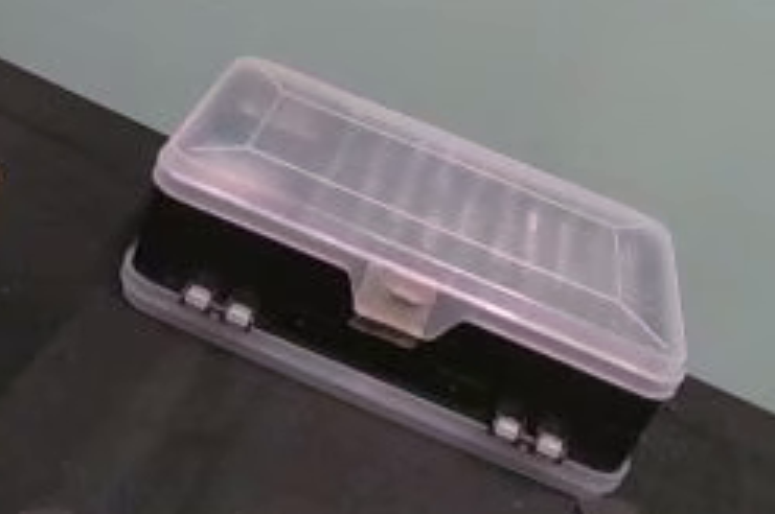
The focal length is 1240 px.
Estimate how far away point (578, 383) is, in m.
0.332
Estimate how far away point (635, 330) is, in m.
0.336
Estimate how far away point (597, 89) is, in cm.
66.2
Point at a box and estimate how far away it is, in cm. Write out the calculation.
Pixel: (331, 236)
Edge pixels: (159, 164), (679, 385)
Size in the image = √((679 - 159)² + (385 - 164)²) = 565 px
Real size ≈ 15.1 cm
Depth = focal length · real size / size in the image = 1240 · 15.1 / 565 = 33.1 cm
